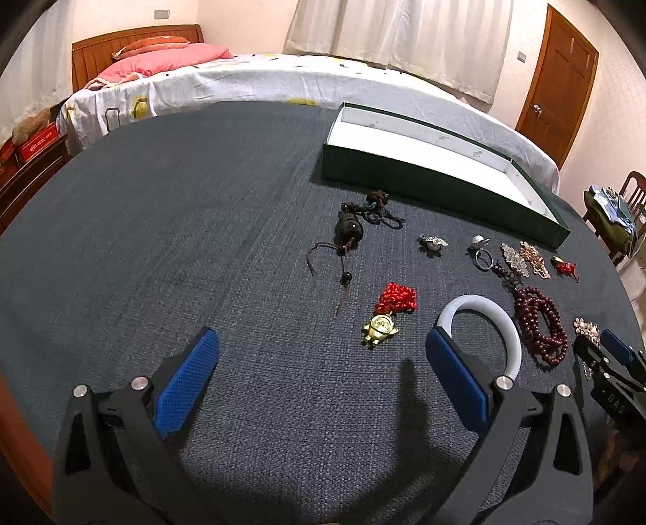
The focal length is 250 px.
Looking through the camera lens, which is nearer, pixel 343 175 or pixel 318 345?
pixel 318 345

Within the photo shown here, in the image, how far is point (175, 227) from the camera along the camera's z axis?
0.161 metres

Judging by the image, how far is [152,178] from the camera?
204 millimetres

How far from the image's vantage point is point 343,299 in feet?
0.461

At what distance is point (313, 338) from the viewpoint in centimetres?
12.2

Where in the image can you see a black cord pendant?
(351, 234)

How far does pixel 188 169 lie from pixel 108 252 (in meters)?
0.122

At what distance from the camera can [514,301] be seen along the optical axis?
0.507 ft

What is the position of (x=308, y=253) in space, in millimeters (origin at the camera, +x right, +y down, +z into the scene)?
(-9, -5, 161)

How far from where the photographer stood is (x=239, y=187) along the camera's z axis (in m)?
0.202

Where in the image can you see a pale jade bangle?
(493, 316)

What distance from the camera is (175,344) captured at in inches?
4.22

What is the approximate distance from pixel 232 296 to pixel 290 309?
34 millimetres

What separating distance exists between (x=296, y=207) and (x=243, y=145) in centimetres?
13.9

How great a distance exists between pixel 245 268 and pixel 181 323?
0.168 feet

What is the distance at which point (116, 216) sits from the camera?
0.535 ft

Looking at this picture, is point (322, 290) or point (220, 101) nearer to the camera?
point (322, 290)

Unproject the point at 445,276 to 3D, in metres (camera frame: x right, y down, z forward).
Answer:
(0.088, 0.011, 0.162)

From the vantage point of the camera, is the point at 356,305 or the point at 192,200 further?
the point at 192,200
